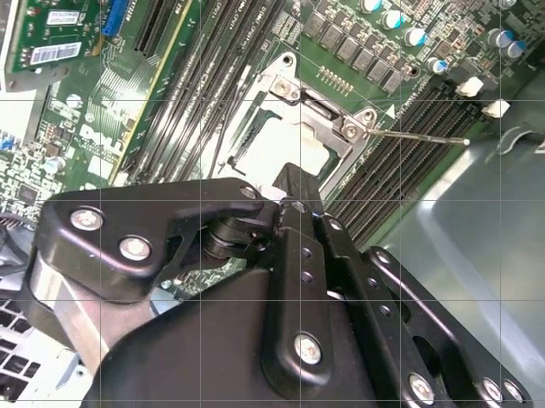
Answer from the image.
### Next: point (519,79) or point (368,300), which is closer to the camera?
Point (368,300).

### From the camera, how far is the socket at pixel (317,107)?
19.2 cm.

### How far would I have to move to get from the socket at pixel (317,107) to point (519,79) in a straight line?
11.4 cm.

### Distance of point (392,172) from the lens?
21.5 cm.

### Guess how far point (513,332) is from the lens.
13.4 cm.

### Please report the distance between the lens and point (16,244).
24.8 cm.

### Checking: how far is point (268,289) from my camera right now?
8.2 cm.

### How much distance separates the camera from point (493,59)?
18.2 cm.

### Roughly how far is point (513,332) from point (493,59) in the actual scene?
14.1 cm.

